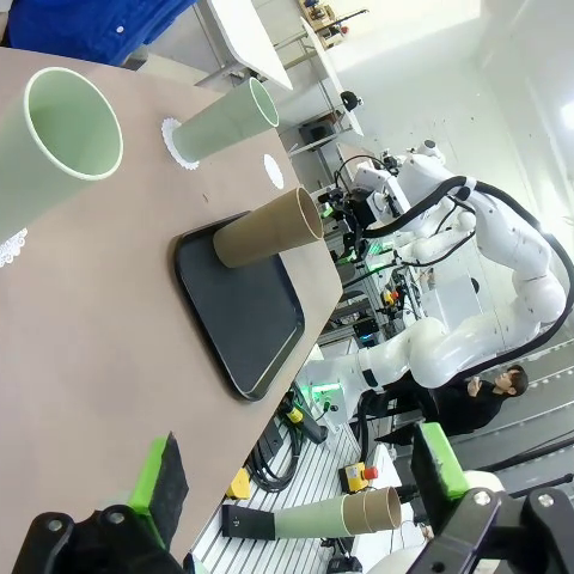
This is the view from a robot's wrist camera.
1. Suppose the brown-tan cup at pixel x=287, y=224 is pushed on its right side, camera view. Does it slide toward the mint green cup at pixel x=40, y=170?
Yes.
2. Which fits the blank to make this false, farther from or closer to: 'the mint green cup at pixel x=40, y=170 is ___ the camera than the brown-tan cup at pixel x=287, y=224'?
Farther from.
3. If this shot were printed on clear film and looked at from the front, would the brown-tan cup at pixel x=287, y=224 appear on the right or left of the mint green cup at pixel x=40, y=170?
Right.
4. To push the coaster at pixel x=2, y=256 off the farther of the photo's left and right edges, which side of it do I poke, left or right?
Left.
